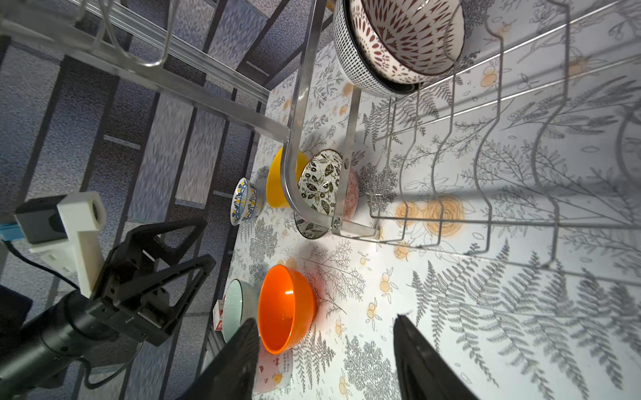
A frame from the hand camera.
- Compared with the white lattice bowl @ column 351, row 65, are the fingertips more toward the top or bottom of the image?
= bottom
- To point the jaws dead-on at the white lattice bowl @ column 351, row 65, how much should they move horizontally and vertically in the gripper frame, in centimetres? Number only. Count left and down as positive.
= -2.2, -10.0
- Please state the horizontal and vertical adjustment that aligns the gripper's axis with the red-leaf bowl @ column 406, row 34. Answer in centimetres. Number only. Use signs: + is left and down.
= -8.2, -12.8
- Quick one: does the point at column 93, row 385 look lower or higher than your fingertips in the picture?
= lower
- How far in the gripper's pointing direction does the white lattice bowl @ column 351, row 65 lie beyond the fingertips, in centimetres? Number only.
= 16.4
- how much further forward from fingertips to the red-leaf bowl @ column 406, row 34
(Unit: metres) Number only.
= 0.214
